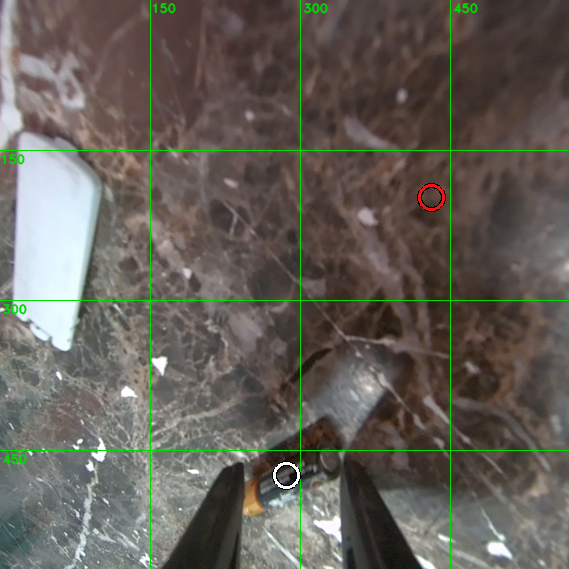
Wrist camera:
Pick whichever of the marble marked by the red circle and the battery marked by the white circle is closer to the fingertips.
battery

